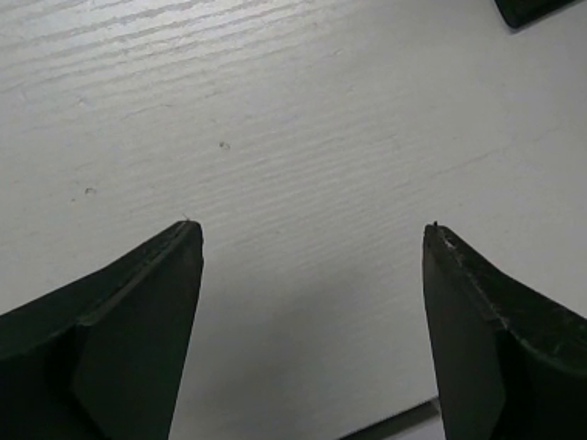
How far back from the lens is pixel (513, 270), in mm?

It's 264 mm away.

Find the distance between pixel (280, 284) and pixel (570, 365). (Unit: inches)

~7.5 in

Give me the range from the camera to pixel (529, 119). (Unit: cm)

Pixel (529, 119) sits about 25.6 cm away.

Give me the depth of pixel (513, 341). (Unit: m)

0.077 m, roughly.

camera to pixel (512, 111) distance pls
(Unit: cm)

Pixel (512, 111) sits about 25.4 cm away.

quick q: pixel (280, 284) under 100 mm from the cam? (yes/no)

no

